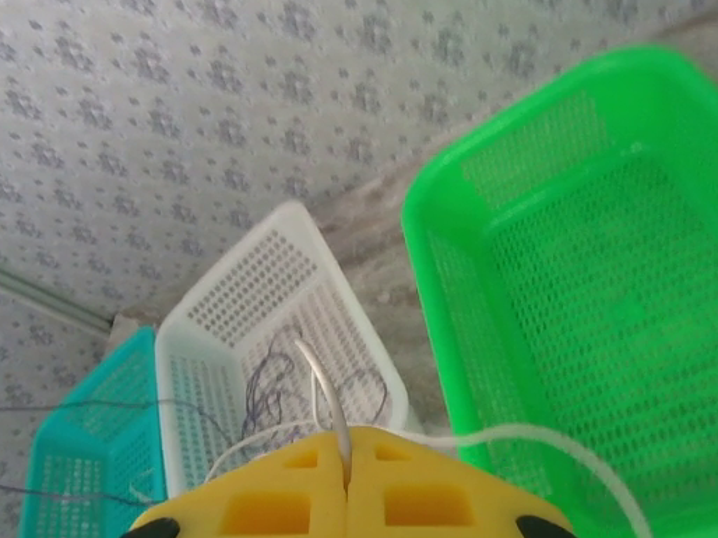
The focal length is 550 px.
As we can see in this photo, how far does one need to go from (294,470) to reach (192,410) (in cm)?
59.0

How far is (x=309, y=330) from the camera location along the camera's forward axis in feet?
2.20

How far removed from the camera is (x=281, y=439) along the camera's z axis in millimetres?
613

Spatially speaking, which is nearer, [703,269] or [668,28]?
[703,269]

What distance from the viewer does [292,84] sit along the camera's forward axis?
0.65 meters

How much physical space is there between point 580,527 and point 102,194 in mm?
733

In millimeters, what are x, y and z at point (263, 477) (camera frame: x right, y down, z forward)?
(-13, 28, 74)

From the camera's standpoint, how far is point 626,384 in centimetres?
42.5

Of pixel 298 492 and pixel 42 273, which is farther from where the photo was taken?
pixel 42 273

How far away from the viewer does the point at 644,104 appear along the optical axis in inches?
18.52

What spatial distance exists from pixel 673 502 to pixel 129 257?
0.83 m

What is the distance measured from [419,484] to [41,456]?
834 millimetres

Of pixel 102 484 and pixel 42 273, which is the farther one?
pixel 42 273

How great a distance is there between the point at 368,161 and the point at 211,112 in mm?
218

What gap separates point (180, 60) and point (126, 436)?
54.0 centimetres

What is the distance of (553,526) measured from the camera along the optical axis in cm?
6.3

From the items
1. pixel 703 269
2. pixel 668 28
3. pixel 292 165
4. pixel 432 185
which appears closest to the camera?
pixel 703 269

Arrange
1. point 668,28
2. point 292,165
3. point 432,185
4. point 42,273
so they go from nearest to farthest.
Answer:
point 432,185, point 668,28, point 292,165, point 42,273

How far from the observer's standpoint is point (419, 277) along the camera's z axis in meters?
0.48

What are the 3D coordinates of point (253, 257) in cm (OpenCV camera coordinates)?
(-13.1, -1.4, 67.4)

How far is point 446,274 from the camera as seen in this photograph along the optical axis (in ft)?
1.62

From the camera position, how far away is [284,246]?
67.5 centimetres

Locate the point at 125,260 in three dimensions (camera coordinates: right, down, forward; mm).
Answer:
(-404, -14, 925)
